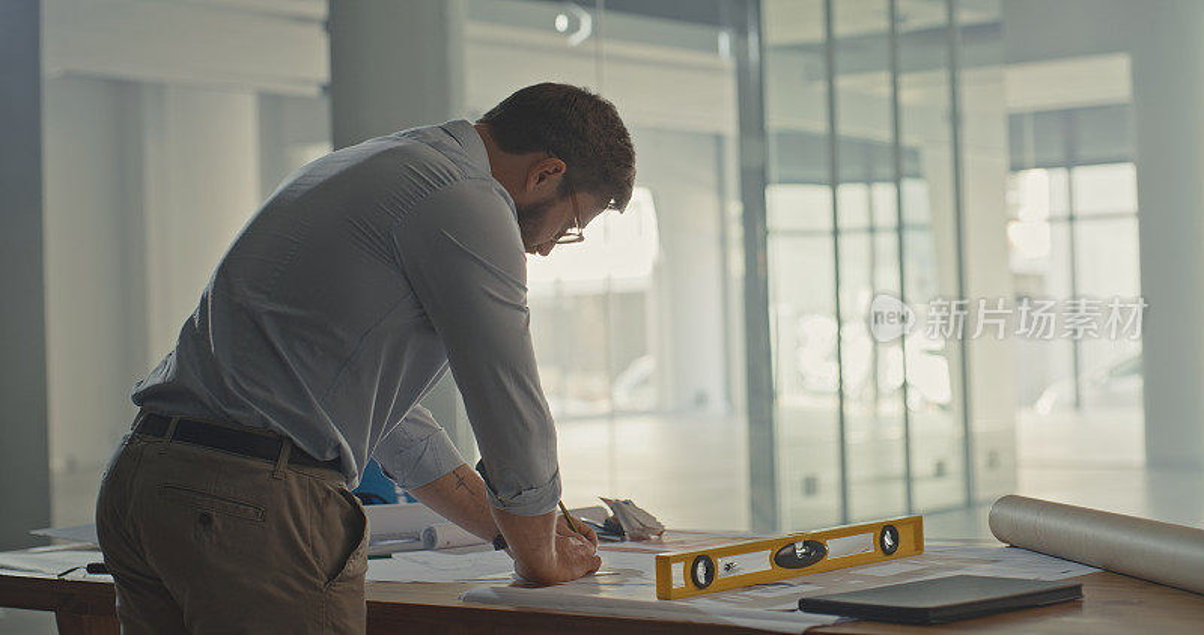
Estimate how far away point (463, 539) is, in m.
2.06
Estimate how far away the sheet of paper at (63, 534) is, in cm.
221.1
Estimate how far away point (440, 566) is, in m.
1.86
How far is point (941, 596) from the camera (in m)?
1.35
